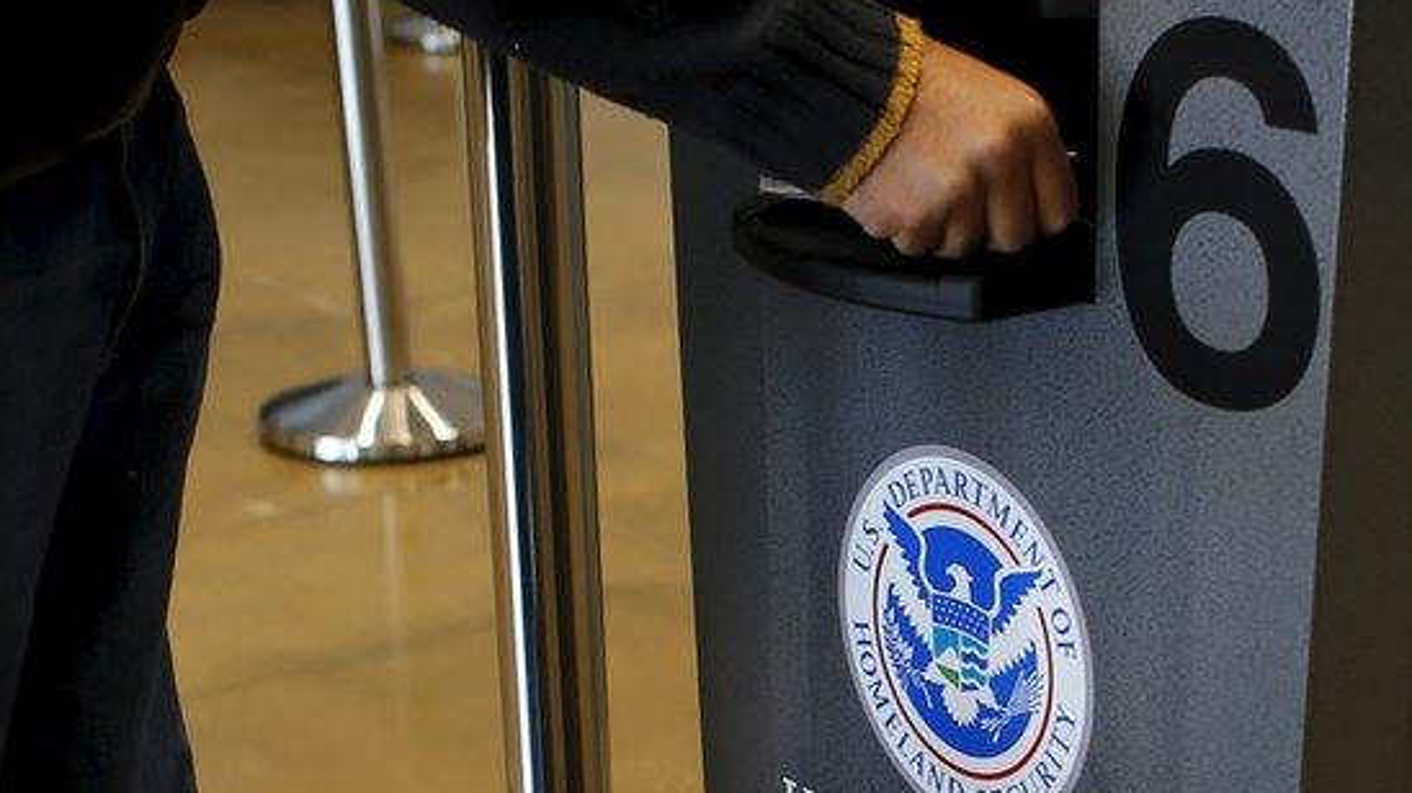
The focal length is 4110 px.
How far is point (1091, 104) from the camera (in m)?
1.578
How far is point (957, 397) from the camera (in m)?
1.659
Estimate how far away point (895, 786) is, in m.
1.750
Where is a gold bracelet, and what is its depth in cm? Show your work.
Pixel: (887, 114)
Edge pixels: (843, 202), (923, 24)
Apparent size = √((923 - 843)² + (202 - 24)²) = 195 px
Physical size ≈ 7.1 cm
Depth = focal length × physical size / apparent size = 4110 × 7.1 / 195 = 149.6 cm
